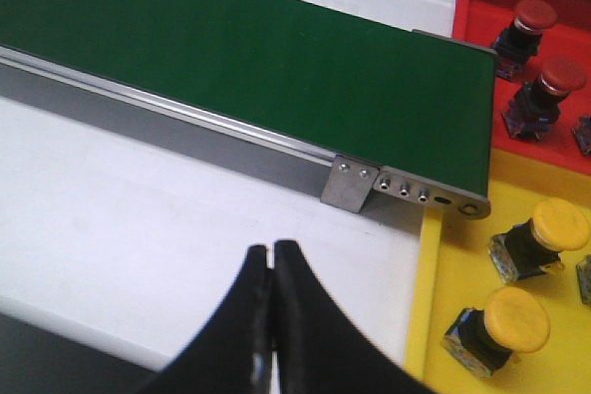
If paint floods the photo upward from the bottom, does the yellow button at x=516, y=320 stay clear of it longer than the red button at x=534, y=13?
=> no
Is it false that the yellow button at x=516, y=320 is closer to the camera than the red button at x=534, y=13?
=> no
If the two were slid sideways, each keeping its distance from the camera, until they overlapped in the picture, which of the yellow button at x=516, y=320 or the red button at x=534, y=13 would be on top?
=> the yellow button
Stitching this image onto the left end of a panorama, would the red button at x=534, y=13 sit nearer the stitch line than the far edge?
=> yes
